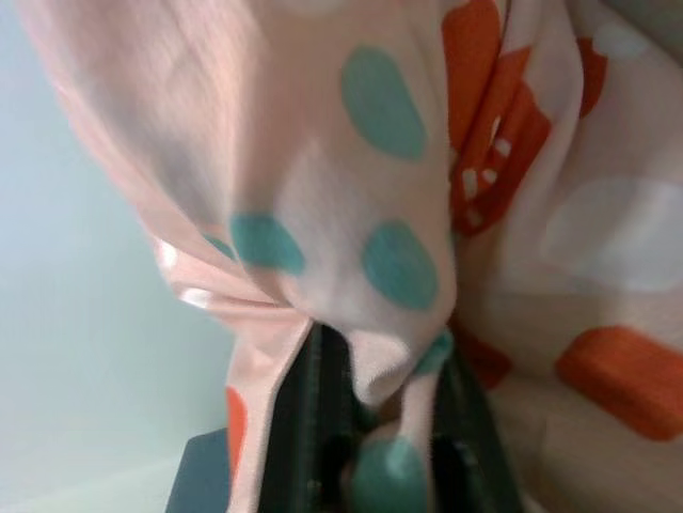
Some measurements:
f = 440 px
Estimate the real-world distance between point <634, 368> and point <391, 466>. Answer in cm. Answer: approximately 4 cm
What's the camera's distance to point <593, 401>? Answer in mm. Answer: approximately 80 mm
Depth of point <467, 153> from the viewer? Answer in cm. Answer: approximately 8 cm
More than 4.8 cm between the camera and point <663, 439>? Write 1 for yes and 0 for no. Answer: 1
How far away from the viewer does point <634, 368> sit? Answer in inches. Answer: approximately 3 in
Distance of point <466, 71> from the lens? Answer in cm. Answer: approximately 7 cm
